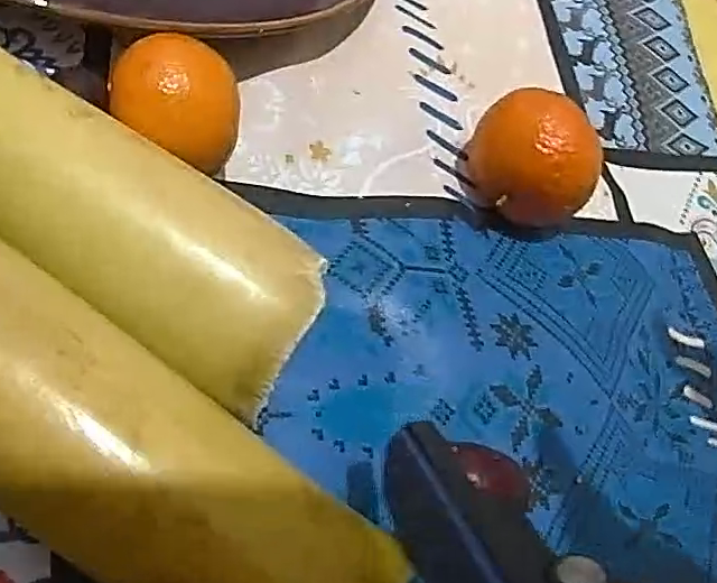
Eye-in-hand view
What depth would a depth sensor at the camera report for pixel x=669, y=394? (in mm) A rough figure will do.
197 mm
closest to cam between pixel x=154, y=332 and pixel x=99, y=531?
pixel x=99, y=531
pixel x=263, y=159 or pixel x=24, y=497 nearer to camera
pixel x=24, y=497
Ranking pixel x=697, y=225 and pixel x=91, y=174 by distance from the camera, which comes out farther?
pixel x=697, y=225
